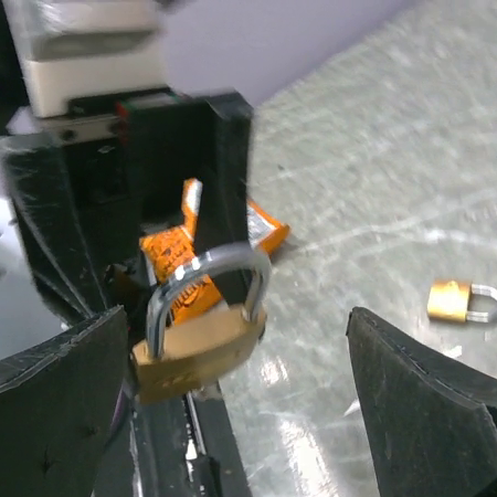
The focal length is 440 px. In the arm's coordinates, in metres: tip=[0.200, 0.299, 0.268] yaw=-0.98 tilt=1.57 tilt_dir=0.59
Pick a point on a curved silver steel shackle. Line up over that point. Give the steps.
Curved silver steel shackle: pixel (236, 256)
Spot straight below the gripper: (395, 482)
Gap right in the image ≈ 0.000 m
Gap up in the image ≈ 0.025 m
Image right, in the arm's axes = (cos(yaw), sin(yaw)) = (cos(-0.98), sin(-0.98)) = (0.557, -0.830)
Image up, in the arm's axes = (-sin(yaw), cos(yaw)) = (0.830, 0.557)
Move = gap right * image right + gap up * image up = 0.000 * (0.557, -0.830) + 0.025 * (0.830, 0.557) = (0.021, 0.014) m
New position = tip + move = (0.200, 0.299) + (0.021, 0.014) = (0.221, 0.313) m
Length of the move = sqrt(0.021^2 + 0.014^2) = 0.025 m
Lined up to begin with (within 0.02 m)? 0.025 >= 0.02, so no
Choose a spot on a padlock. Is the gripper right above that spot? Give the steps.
Padlock: pixel (450, 295)
Spot straight below the gripper: (395, 482)
Gap right in the image ≈ 0.077 m
Gap up in the image ≈ 0.138 m
Image right, in the arm's axes = (cos(yaw), sin(yaw)) = (cos(-0.98), sin(-0.98)) = (0.557, -0.830)
Image up, in the arm's axes = (-sin(yaw), cos(yaw)) = (0.830, 0.557)
Move = gap right * image right + gap up * image up = 0.077 * (0.557, -0.830) + 0.138 * (0.830, 0.557) = (0.157, 0.013) m
New position = tip + move = (0.200, 0.299) + (0.157, 0.013) = (0.357, 0.312) m
Length of the move = sqrt(0.157^2 + 0.013^2) = 0.158 m
Lined up (within 0.02 m)? 0.158 >= 0.02, so no
